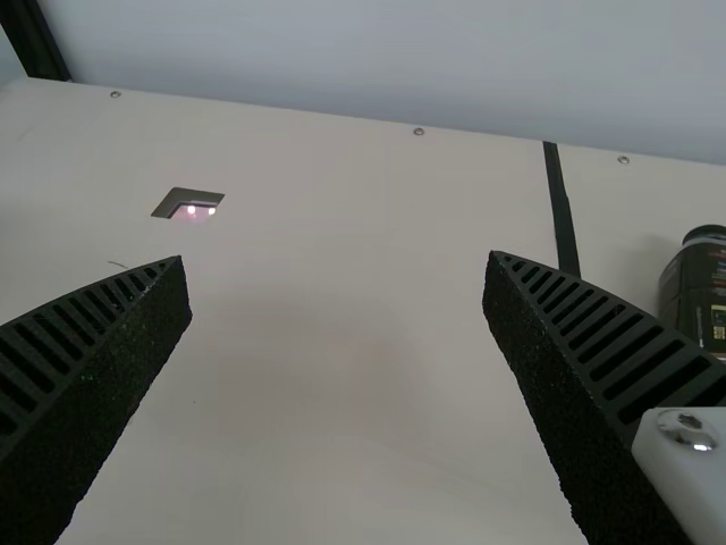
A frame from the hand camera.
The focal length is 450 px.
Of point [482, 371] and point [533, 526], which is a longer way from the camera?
Point [482, 371].

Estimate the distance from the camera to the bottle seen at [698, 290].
About 13.0 inches.

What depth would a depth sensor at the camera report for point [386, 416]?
About 12.6 inches.

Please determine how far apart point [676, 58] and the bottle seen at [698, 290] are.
About 13.6 inches.

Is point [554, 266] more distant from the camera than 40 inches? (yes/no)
No.

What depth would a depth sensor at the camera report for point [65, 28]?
About 25.6 inches.

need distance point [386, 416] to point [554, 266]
About 8.8 inches.

